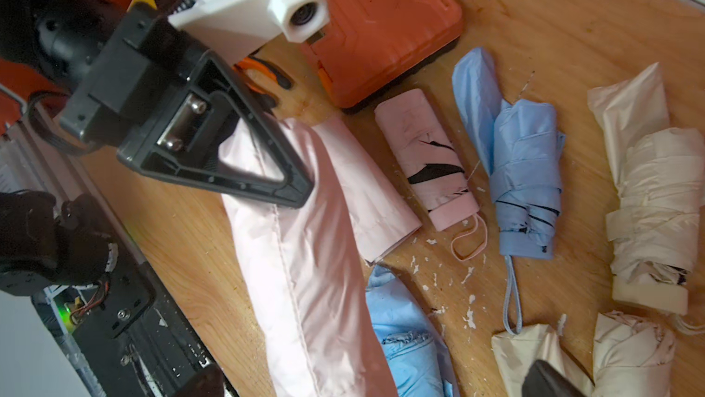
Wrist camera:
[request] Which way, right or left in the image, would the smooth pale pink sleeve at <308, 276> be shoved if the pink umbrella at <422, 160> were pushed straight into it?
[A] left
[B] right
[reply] [A] left
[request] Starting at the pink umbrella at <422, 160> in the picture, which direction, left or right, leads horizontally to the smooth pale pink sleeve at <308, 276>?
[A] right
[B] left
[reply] [B] left
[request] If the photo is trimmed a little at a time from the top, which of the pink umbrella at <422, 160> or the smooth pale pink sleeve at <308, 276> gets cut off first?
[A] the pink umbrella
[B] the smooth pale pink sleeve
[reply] [A] the pink umbrella
